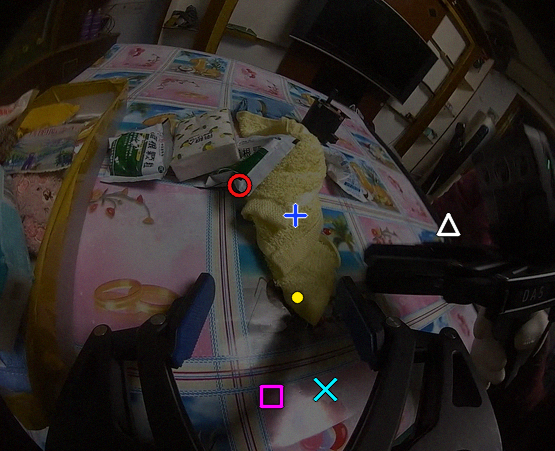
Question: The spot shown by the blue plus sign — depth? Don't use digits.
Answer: Six inches.

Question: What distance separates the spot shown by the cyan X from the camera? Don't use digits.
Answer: Four inches.

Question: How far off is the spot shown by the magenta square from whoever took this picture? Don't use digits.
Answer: Four inches.

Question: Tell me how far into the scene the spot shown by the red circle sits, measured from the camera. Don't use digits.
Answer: Six inches.

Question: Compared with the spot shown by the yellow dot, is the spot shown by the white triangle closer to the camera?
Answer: No.

